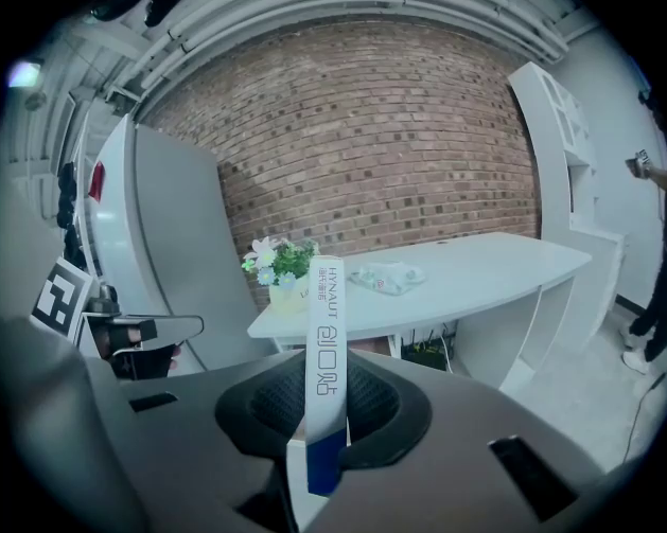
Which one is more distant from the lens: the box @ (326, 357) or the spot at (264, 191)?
The spot at (264, 191).
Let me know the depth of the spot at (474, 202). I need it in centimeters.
72 centimeters or so.
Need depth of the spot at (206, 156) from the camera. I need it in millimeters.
The spot at (206, 156) sits about 597 millimeters away.
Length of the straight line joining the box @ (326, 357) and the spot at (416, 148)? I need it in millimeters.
Estimated: 983 millimeters.
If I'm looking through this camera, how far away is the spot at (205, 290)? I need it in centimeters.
Close to 56 centimeters.
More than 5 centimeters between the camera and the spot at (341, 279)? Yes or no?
Yes.
